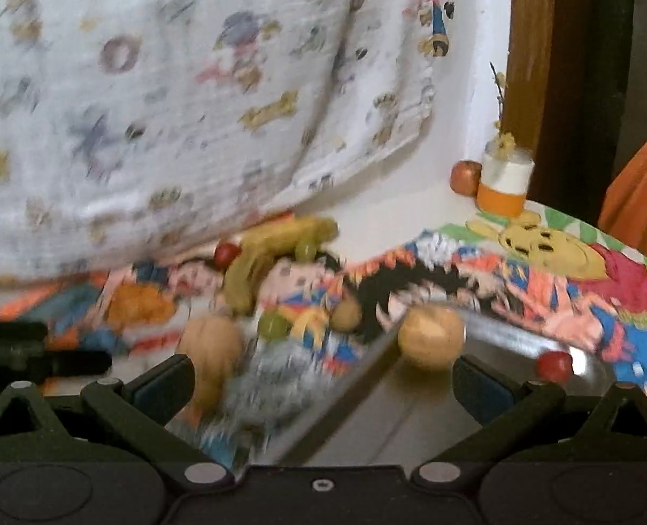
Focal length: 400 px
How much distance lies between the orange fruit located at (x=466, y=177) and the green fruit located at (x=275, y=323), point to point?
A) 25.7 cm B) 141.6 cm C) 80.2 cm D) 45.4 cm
D
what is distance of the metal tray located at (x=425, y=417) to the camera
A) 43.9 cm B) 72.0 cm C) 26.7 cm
C
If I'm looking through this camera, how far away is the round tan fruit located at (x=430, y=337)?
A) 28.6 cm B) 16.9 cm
A
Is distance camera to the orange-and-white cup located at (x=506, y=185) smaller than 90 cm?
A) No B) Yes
B
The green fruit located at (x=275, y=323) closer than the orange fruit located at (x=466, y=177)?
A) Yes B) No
A
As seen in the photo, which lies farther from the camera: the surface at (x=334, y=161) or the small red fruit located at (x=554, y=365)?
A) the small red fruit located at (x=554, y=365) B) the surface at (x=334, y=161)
B
